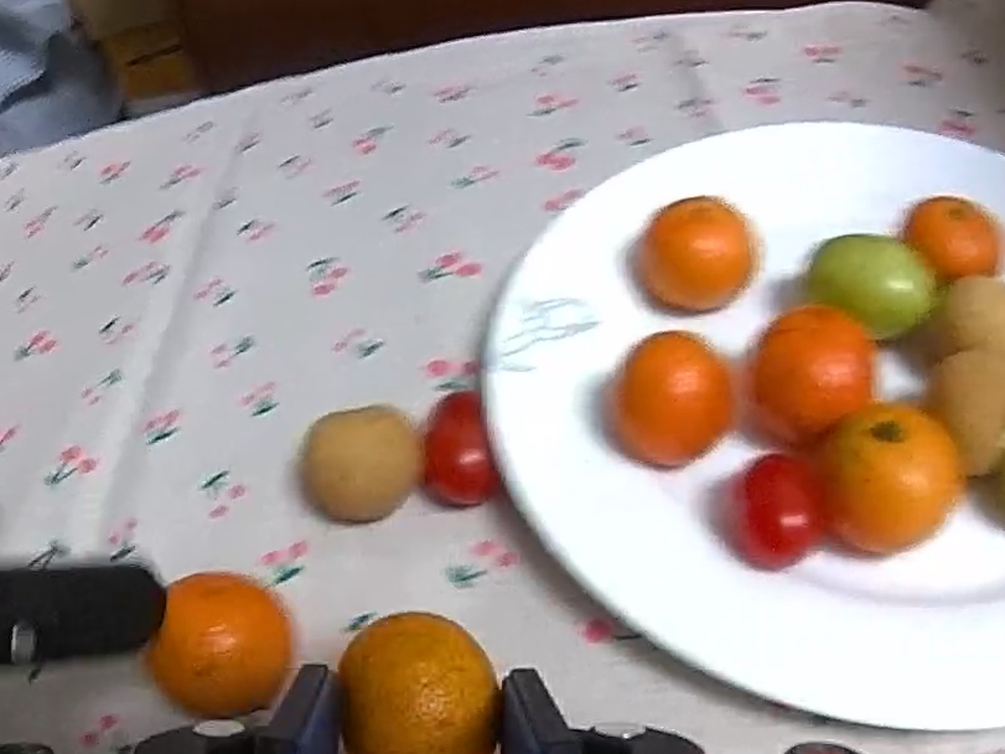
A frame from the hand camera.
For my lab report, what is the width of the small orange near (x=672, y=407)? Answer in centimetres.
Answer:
2.7 cm
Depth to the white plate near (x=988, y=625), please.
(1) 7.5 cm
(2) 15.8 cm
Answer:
(2) 15.8 cm
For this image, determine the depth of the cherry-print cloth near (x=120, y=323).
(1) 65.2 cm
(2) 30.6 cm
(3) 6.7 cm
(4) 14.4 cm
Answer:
(2) 30.6 cm
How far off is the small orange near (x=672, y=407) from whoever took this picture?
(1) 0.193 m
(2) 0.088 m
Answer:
(1) 0.193 m
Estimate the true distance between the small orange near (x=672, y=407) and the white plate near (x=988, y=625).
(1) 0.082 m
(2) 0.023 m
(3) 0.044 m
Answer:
(1) 0.082 m
